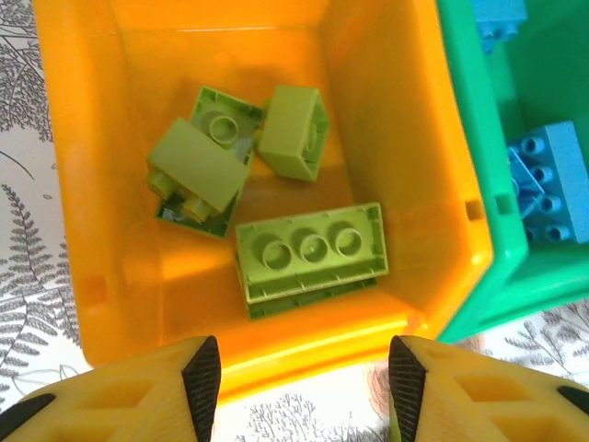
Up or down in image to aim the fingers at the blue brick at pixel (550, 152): up
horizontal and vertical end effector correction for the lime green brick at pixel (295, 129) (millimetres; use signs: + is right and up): (-3, 42)
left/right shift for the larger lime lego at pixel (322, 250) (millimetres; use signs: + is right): 9
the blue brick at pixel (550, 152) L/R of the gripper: right
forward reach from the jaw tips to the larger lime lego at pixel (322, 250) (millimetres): 64
